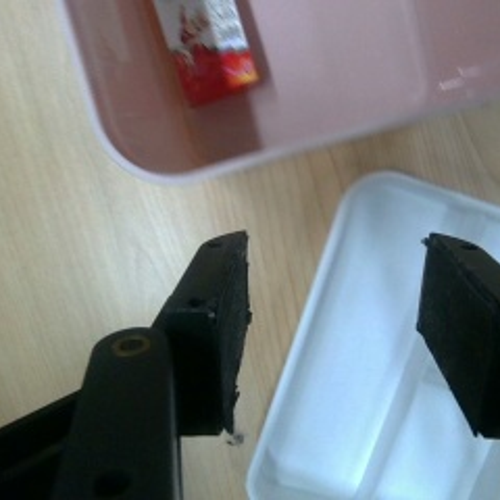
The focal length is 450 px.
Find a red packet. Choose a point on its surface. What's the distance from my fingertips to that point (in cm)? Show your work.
Where the fingertips would meet: at (326, 276), depth ≈ 11.2 cm
Red packet: at (207, 46), depth ≈ 23.4 cm
Ahead = object depth − fingertip depth = 23.4 − 11.2 = 12.2 cm
Right of the fingertips ≈ -5.2 cm
Down from the fingertips ≈ -11.2 cm
Total distance = √(ahead² + right² + down²) = √(12.2² + (-5.2)² + (-11.2)²) = 17.4 cm
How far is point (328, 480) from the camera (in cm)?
30.2
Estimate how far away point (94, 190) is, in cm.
26.9
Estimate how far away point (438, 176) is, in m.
0.27
